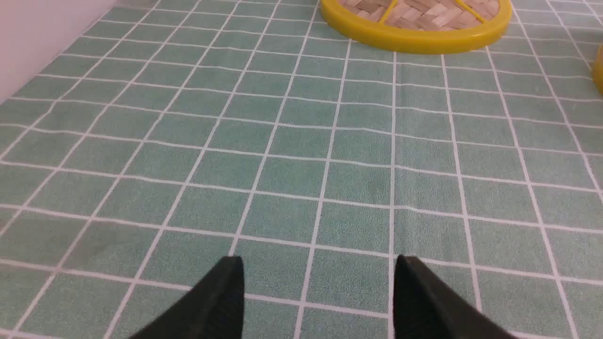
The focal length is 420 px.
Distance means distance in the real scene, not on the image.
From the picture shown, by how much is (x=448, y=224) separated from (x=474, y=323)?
20.3cm

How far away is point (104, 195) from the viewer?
0.965 feet

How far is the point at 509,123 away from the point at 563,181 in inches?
2.72

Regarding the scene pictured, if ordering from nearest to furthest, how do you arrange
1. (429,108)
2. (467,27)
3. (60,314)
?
(60,314) → (429,108) → (467,27)

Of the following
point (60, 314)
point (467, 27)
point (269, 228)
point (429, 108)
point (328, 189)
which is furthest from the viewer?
point (467, 27)

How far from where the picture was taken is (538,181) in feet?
0.99

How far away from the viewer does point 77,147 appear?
33.1 cm

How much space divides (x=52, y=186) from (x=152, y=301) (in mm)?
129

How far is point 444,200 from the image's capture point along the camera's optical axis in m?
0.29

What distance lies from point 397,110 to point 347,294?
185mm

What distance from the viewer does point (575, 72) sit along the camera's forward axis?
1.336 feet

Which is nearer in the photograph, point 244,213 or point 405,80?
point 244,213

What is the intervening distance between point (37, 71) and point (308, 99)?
0.27 meters

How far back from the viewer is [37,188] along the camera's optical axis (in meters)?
0.30

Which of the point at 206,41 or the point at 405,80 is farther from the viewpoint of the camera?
the point at 206,41

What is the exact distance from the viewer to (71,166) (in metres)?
0.32

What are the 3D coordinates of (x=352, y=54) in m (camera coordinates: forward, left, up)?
(0.436, -0.049, 0.123)

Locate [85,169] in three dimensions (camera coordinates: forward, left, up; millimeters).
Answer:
(313, 160, 4)

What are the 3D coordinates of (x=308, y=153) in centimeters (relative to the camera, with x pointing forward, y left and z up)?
(32.7, -0.3, 1.7)

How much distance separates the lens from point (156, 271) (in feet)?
0.82

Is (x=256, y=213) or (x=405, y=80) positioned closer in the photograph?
(x=256, y=213)

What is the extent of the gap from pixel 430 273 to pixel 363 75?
32.8 cm

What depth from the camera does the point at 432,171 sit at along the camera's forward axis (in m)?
0.31
